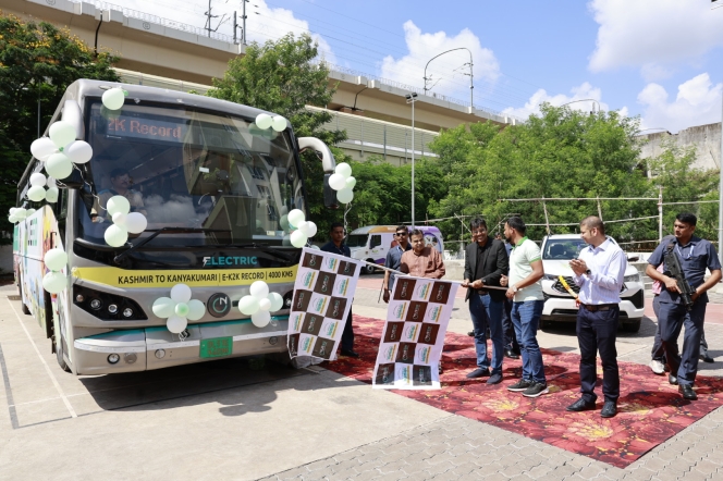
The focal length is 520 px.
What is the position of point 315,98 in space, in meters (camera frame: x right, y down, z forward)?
(-1.97, -6.04, 21.94)

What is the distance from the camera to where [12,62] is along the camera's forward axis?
70.9 feet

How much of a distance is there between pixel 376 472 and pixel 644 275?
54.6ft

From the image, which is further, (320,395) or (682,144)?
(682,144)

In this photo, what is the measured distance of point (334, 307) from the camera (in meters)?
6.12

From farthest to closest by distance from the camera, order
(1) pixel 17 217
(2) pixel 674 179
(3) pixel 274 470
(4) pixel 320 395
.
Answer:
(2) pixel 674 179, (1) pixel 17 217, (4) pixel 320 395, (3) pixel 274 470

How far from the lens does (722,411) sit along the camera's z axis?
16.1 feet

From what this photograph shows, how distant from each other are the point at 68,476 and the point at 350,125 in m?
36.4

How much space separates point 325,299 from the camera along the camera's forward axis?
19.8ft

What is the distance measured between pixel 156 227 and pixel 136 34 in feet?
105

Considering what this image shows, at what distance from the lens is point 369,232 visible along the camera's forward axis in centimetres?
2608

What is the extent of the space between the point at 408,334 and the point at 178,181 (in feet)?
10.1

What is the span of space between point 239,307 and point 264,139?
2017 mm

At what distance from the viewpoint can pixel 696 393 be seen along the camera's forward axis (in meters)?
5.45

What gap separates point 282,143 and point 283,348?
8.02ft

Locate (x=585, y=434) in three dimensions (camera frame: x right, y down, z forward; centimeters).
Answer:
(189, 164, 436)

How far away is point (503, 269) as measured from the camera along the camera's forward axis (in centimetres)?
590

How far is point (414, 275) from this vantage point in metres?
6.47

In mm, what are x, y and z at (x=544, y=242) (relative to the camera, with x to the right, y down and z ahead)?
(3857, 34, 10852)

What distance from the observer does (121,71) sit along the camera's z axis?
94.4ft

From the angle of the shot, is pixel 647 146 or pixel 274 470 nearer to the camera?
pixel 274 470

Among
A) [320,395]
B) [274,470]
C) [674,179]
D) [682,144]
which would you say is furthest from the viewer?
[682,144]

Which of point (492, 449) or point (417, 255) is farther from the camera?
point (417, 255)
